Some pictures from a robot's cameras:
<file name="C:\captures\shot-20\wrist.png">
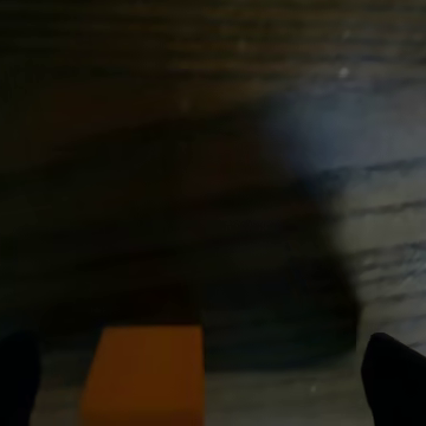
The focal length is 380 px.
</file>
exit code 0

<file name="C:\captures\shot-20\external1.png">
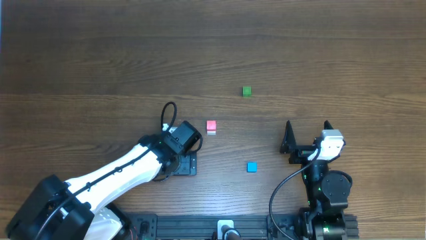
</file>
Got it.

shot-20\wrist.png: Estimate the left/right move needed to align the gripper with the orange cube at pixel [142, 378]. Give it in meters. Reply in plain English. Something like 0.011 meters left.
